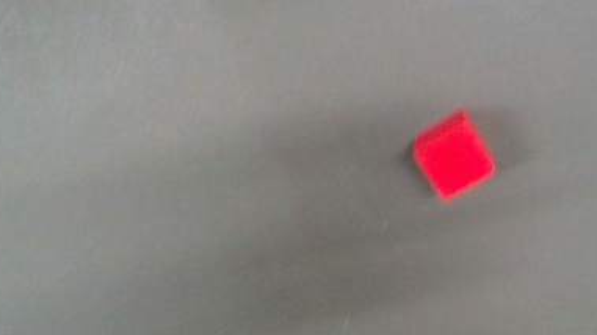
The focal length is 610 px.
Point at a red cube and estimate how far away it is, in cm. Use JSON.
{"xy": [452, 155], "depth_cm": 35.9}
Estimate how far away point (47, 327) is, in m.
0.461
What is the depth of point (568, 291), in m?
0.415
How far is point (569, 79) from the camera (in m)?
0.364
